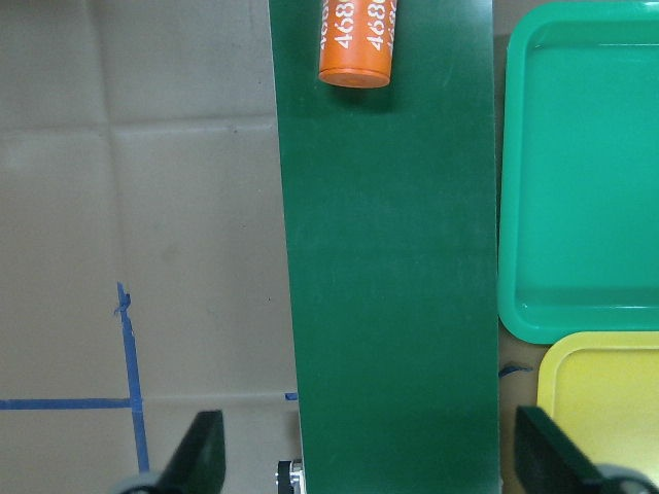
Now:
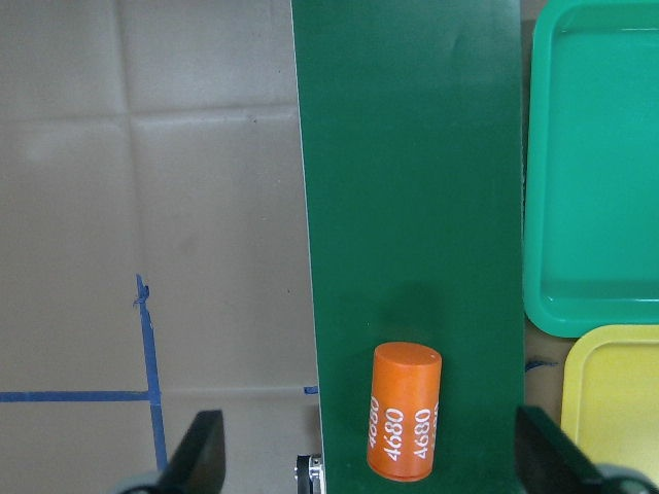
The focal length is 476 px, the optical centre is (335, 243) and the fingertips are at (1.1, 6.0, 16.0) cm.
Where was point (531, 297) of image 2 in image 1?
[506, 305]
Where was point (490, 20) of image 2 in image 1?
[463, 36]
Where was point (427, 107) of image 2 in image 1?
[403, 117]
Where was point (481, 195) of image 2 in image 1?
[455, 204]
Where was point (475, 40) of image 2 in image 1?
[448, 55]
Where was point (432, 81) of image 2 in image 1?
[407, 93]
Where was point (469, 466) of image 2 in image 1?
[447, 468]
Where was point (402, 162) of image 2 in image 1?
[377, 170]
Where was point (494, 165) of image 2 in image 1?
[468, 175]
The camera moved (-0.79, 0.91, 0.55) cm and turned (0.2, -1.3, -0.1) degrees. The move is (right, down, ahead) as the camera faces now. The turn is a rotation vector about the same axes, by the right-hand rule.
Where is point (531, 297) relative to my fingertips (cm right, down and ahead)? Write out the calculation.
Same point in image 1: (506, 305)
Lens distortion: small
Corrected for the turn = (506, 305) rotated by (-0.2, 1.3, 0.1) degrees = (518, 308)
Parallax in x = 518 - 531 = -13 px
Pixels from centre = 518 - 335 = 183 px
Depth = (focal length × move right - pixels from centre × move ahead) / parallax = (476 × (-0.79) - 183 × 0.55) / (-13) = (-376.04 - 100.65) / (-13) = -476.69 / (-13) = 36.7 cm
Right of the camera = (x - centre x) × depth / focal length = (531 - 335) × 36.7 / 476 = 15.1 cm
Down from the camera = (y - centre y) × depth / focal length = (297 - 243) × 36.7 / 476 = 4.2 cm
From the fingertips = (right, down, depth) - fingertips = (15.1, 4.2, 36.7) - (1.1, 6.0, 16.0) = (14.0, -1.8, 20.7) cm
Would closing now pinch that exact spot? no
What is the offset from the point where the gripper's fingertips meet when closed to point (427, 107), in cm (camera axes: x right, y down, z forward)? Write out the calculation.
Same point in image 1: (403, 117)
Lens distortion: small
Corrected for the turn = (403, 117) rotated by (-0.2, 1.3, 0.1) degrees = (414, 118)
Parallax in x = 414 - 427 = -13 px
Pixels from centre = 414 - 335 = 79 px
Depth = (focal length × move right - pixels from centre × move ahead) / parallax = (476 × (-0.79) - 79 × 0.55) / (-13) = (-376.04 - 43.45) / (-13) = -419.49 / (-13) = 32.3 cm
Right of the camera = (x - centre x) × depth / focal length = (427 - 335) × 32.3 / 476 = 6.2 cm
Down from the camera = (y - centre y) × depth / focal length = (107 - 243) × 32.3 / 476 = -9.2 cm
From the fingertips = (right, down, depth) - fingertips = (6.2, -9.2, 32.3) - (1.1, 6.0, 16.0) = (5.1, -15.2, 16.3) cm
Would closing now pinch that exact spot? no
